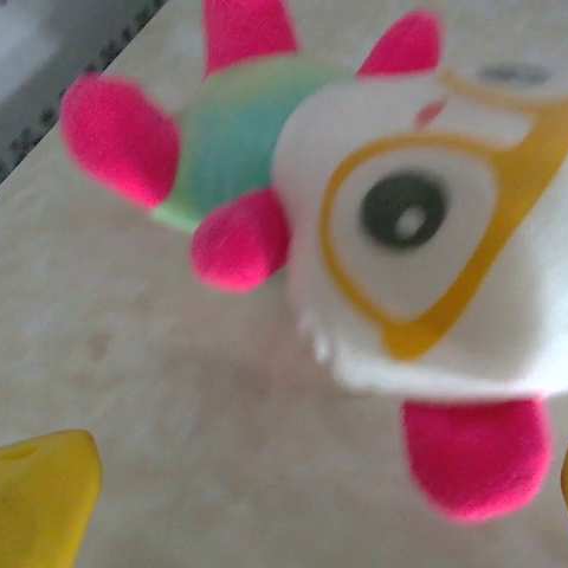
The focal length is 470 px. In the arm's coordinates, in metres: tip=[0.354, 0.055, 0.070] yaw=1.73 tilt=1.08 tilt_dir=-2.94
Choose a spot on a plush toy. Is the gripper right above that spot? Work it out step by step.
Plush toy: pixel (464, 237)
Where the gripper would land: (341, 515)
Gap right in the image: about 0.030 m
Gap up in the image: about 0.041 m
Image right, in the arm's axes = (cos(yaw), sin(yaw)) = (cos(1.73), sin(1.73)) = (-0.159, 0.987)
Image up, in the arm's axes = (-sin(yaw), cos(yaw)) = (-0.987, -0.159)
Move = gap right * image right + gap up * image up = 0.030 * (-0.159, 0.987) + 0.041 * (-0.987, -0.159) = (-0.045, 0.023) m
Goal = tip + move = (0.354, 0.055) + (-0.045, 0.023) = (0.309, 0.078) m
Distance to move = sqrt((-0.045)^2 + 0.023^2) = 0.051 m
Lined up (within 0.02 m)? 0.051 >= 0.02, so no
